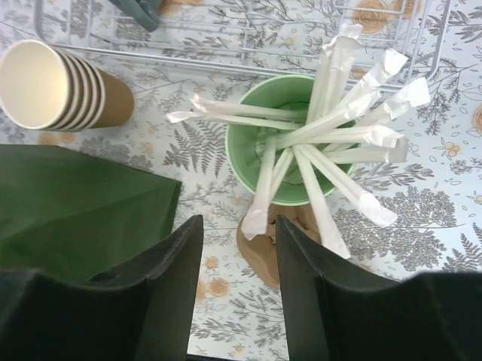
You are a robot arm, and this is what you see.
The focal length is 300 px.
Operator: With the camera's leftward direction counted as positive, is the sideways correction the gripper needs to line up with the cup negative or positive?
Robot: Positive.
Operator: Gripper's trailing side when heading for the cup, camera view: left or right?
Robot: Right.
